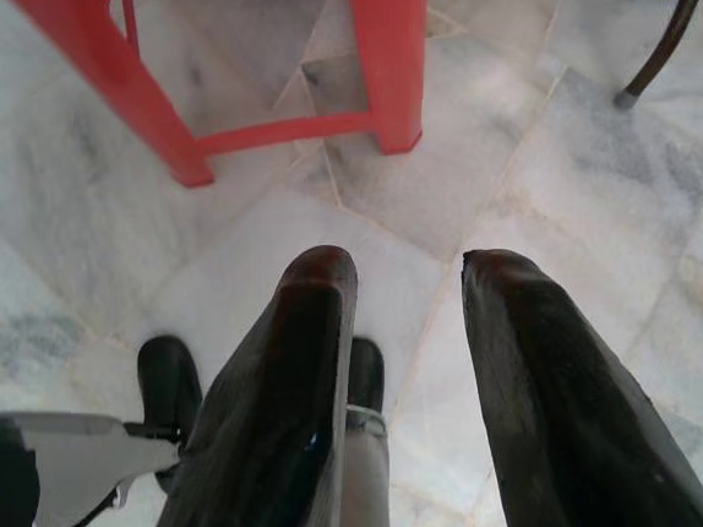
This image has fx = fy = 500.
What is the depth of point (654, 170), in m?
0.703
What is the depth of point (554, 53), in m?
0.715
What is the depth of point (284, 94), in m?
0.693
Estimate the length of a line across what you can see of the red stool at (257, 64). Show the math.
True size ≈ 30.1 cm
Edges: (75, 64), (423, 64)
Apparent size = 423 - 75 = 348 px
